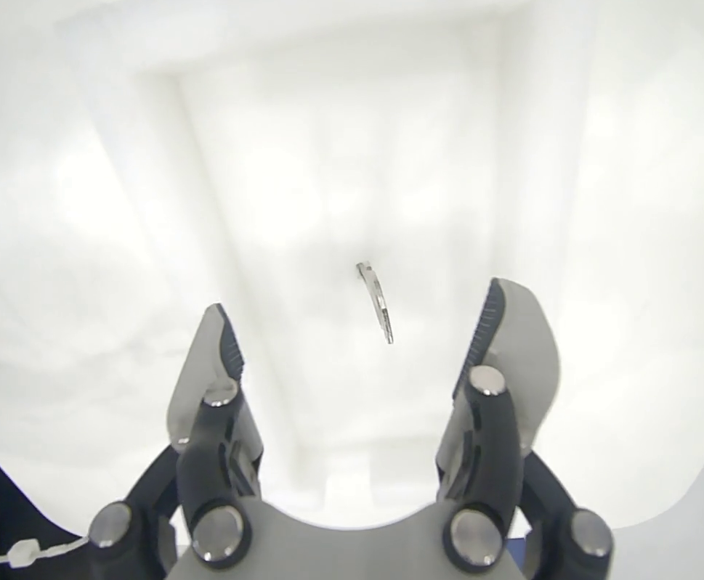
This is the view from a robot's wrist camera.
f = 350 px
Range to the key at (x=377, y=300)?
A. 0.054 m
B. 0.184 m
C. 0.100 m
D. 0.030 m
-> B.
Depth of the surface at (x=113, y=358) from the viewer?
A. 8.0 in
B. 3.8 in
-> A.
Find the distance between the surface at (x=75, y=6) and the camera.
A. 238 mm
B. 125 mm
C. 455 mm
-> B.
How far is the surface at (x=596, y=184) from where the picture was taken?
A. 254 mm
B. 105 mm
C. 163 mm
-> C.
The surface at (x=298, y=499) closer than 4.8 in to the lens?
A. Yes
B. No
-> B.
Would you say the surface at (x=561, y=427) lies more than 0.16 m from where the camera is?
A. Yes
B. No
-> A.
